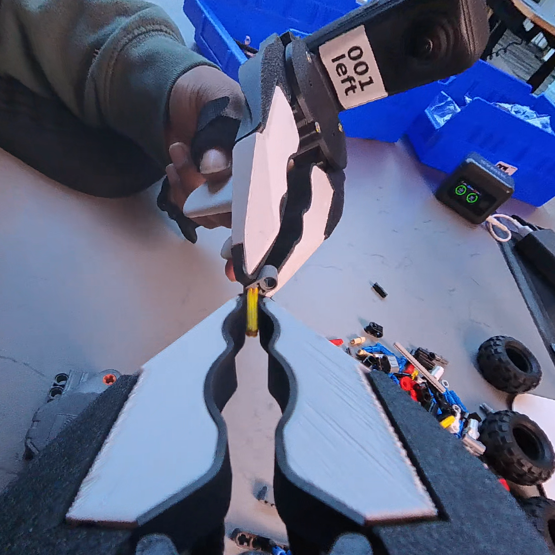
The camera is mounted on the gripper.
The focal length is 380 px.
Which object has the greater depth, the grey connector seen at 268,278 or the point at 542,60?
=> the point at 542,60
Please tell me the depth of the grey motor block seen at 68,405 as seen from the camera. Give it in mm.
=> 169 millimeters
So how far away from us is the point at 454,179 in this picture, in mm?
=> 540 millimeters
Depth estimate for the point at 369,489, please. Give it in mm.
=> 64 millimeters
What is the distance between the camera and the point at 445,193, in mm?
=> 553 millimeters
